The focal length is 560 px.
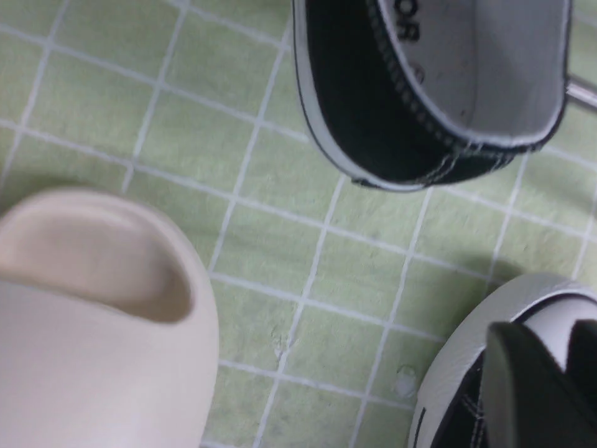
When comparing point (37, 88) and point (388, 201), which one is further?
point (388, 201)

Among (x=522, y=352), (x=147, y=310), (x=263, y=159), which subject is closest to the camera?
(x=522, y=352)

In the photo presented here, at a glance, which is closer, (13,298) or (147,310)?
(13,298)

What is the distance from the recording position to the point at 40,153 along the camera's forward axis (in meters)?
0.254

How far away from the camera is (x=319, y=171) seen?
0.283m

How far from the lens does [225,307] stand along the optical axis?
0.900 feet

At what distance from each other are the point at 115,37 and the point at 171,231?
0.307ft

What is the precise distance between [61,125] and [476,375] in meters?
0.223

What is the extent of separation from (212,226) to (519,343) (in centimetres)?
18.8

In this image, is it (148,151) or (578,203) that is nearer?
(148,151)

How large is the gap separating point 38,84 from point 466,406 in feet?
0.800

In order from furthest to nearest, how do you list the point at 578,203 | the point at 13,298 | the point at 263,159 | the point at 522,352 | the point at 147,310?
the point at 578,203, the point at 263,159, the point at 147,310, the point at 13,298, the point at 522,352

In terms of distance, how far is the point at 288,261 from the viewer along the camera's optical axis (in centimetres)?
28.0

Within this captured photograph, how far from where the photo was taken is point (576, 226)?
31.5cm

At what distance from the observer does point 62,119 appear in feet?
0.840

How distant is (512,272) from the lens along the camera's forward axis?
308mm

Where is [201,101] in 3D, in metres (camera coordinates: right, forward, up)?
(-0.046, 0.270, 0.058)

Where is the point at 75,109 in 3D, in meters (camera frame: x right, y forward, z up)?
(-0.100, 0.257, 0.052)

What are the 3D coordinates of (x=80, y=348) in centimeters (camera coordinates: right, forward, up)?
(-7.9, 20.6, -4.5)

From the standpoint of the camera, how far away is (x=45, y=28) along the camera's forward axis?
254 mm

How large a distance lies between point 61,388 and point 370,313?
0.151m

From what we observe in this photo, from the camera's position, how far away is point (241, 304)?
27.6 cm

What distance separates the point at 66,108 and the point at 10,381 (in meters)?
0.123
